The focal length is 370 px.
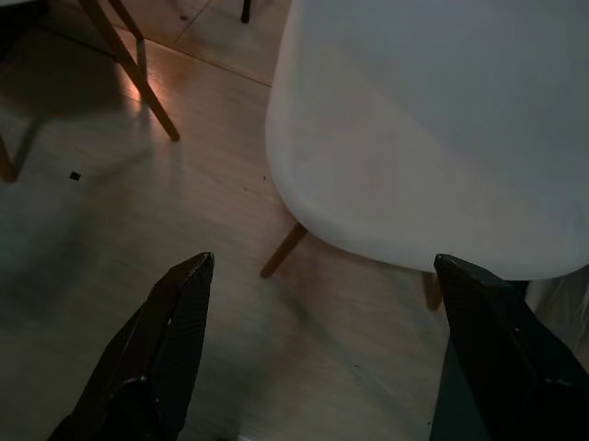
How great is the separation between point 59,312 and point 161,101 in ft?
1.838

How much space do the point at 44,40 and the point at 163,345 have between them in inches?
48.56

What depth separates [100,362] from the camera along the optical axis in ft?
0.240

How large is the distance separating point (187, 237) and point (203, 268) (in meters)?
0.764

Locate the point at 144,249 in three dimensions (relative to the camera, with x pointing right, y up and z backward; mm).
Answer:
(-331, -80, -824)

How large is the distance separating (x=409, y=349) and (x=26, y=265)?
2.779ft

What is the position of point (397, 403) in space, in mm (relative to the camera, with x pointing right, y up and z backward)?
(211, -386, -746)

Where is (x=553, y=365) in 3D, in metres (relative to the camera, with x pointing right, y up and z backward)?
(0.047, -0.028, -0.067)

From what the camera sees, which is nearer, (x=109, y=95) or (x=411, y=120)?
(x=411, y=120)

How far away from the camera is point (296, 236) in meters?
0.682

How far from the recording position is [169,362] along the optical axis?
7.5 centimetres

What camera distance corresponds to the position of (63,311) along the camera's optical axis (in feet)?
2.576

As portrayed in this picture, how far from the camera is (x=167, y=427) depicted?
0.242 feet

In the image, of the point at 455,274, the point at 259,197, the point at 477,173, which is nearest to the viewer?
the point at 455,274

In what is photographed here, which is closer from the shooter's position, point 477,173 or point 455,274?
point 455,274

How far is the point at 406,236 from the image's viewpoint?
1.336 feet

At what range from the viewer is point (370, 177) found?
0.427m

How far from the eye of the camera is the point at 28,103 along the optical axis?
3.027 feet

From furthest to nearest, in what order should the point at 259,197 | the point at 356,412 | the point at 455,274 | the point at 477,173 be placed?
the point at 259,197, the point at 356,412, the point at 477,173, the point at 455,274

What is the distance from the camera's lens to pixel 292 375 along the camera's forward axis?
75.8 centimetres

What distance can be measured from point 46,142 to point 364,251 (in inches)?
33.39

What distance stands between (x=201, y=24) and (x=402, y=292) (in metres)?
0.959
